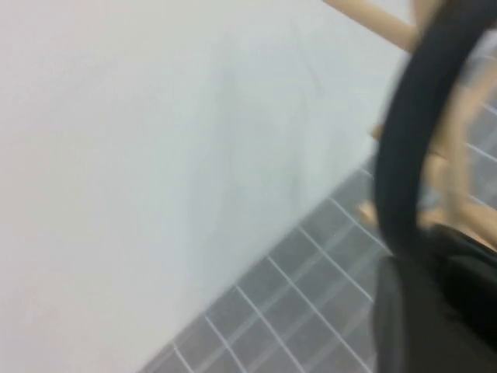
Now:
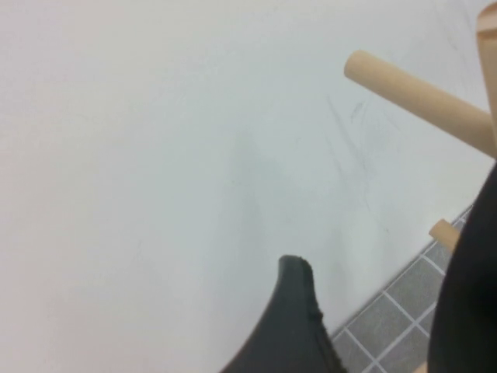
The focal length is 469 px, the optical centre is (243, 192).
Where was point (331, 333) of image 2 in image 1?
[287, 232]
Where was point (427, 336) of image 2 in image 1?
[363, 230]
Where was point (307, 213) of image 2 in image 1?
[275, 127]
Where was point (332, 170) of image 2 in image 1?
[298, 91]
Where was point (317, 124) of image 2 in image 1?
[288, 50]
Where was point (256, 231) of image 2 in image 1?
[235, 140]
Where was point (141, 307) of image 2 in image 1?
[140, 198]
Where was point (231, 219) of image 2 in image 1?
[216, 128]
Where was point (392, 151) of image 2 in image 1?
[345, 78]
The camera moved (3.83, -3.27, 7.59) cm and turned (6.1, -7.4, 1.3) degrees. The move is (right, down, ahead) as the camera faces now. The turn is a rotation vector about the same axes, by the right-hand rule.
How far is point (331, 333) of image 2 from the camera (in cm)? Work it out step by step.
Match in image 1: (287, 232)
Lens distortion: small
Without the rotation = (287, 232) rotated by (-6.1, 7.4, -1.3) degrees = (352, 283)
Parallax in y = 283 − 333 = -50 px
Pixels from centre = 283 − 192 = 91 px
Depth = (focal length × move down − pixels from centre × move ahead) / parallax = (469 × (-3.27) − 91 × 7.59) / (-50) = (-1533.63 − 690.69) / (-50) = -2224.32 / (-50) = 44.5 cm
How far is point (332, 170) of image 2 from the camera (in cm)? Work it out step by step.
Match in image 1: (298, 91)
Lens distortion: small
Without the rotation = (298, 91) rotated by (-6.1, 7.4, -1.3) degrees = (357, 139)
Parallax in y = 139 − 170 = -31 px
Pixels from centre = 139 − 192 = -53 px
Depth = (focal length × move down − pixels from centre × move ahead) / parallax = (469 × (-3.27) − (-53) × 7.59) / (-31) = (-1533.63 − (-402.27)) / (-31) = -1131.36 / (-31) = 36.5 cm
